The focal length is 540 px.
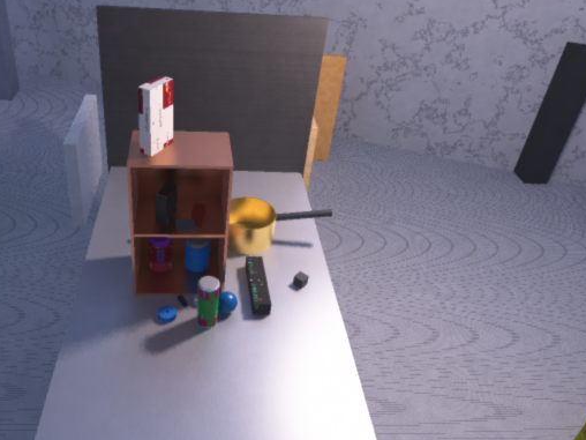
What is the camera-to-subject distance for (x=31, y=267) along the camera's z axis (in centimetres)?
251.5

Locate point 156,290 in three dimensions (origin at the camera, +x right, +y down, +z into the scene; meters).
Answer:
(-0.368, 0.190, 1.436)

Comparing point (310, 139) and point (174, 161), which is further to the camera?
point (310, 139)

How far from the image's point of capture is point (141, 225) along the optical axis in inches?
52.49

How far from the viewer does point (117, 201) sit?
5.753 ft

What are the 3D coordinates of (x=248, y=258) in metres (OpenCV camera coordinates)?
(-0.128, 0.109, 1.550)

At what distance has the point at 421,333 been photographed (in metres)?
2.539

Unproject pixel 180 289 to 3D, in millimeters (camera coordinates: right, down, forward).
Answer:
(-305, 188, 1453)

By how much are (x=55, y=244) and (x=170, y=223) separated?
160.2 cm

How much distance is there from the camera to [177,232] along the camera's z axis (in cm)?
133.0

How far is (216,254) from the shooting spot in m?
1.591

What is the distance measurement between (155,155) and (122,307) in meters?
0.424

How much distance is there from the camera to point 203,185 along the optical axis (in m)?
1.447

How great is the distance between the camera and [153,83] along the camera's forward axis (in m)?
1.165

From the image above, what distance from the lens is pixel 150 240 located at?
4.724ft

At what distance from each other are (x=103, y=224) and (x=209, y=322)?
54.0 cm

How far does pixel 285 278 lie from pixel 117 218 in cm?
57.6

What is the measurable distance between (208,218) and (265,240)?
0.275 m

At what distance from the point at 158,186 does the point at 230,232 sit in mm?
272
